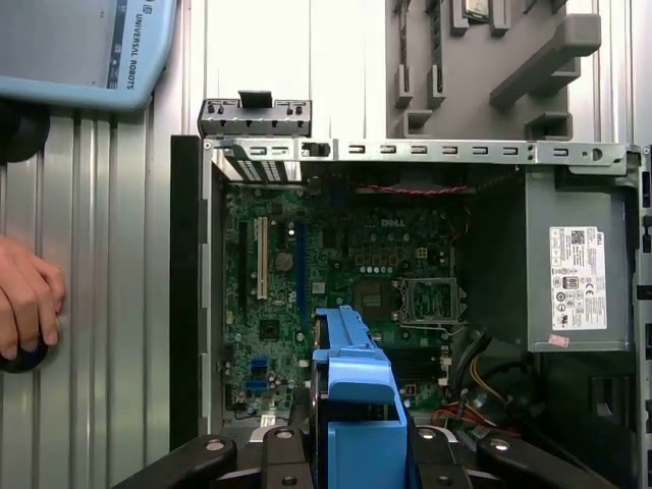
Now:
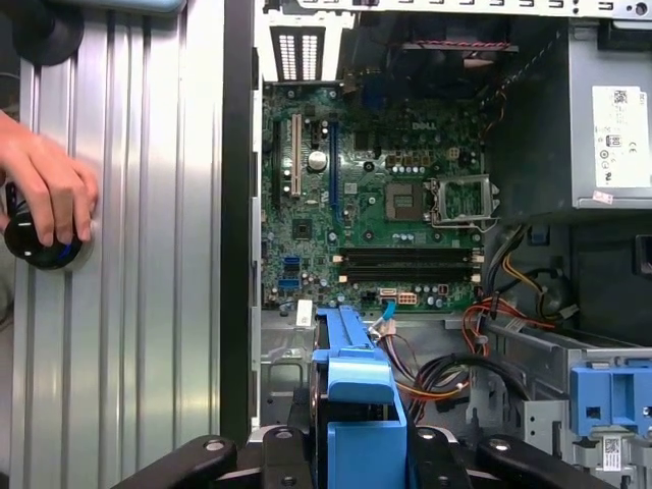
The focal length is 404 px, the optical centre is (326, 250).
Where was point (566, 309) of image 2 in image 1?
[535, 406]
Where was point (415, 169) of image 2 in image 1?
[383, 269]
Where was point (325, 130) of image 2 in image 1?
[291, 232]
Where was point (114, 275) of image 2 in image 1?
[83, 373]
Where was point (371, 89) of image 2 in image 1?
[337, 191]
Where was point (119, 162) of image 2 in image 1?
[87, 257]
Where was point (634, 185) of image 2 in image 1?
[590, 328]
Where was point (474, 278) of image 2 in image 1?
[441, 382]
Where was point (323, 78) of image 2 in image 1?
[289, 180]
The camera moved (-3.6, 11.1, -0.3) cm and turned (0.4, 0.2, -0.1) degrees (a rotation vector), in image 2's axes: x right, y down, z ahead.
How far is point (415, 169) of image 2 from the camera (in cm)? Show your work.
In image 1: (383, 269)
Lens distortion: small
Corrected for the turn = (383, 269) rotated by (-0.4, -0.2, 0.1) degrees = (382, 272)
Parallax in y = 272 − 169 = 103 px
Pixels from centre = 272 − 250 = 22 px
Depth = (focal length × move down − pixels from centre × move ahead) ÷ parallax = (404 × 11.1 − 22 × (-0.3)) ÷ 103 = (4484.4 − (-6.6)) ÷ 103 = 4491 ÷ 103 = 43.6 cm
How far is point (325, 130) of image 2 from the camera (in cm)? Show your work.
In image 1: (291, 232)
Lens distortion: small
Corrected for the turn = (291, 232) rotated by (-0.4, -0.2, 0.1) degrees = (290, 235)
Parallax in y = 235 − 130 = 105 px
Pixels from centre = 235 − 250 = -15 px
Depth = (focal length × move down − pixels from centre × move ahead) ÷ parallax = (404 × 11.1 − (-15) × (-0.3)) ÷ 105 = (4484.4 − 4.5) ÷ 105 = 4479.9 ÷ 105 = 42.7 cm
